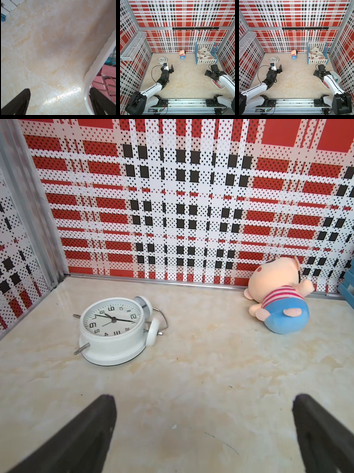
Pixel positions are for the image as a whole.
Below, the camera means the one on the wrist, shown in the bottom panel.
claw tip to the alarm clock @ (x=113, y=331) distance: 27 cm
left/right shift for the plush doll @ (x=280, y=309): right: 15 cm
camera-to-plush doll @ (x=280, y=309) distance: 37 cm
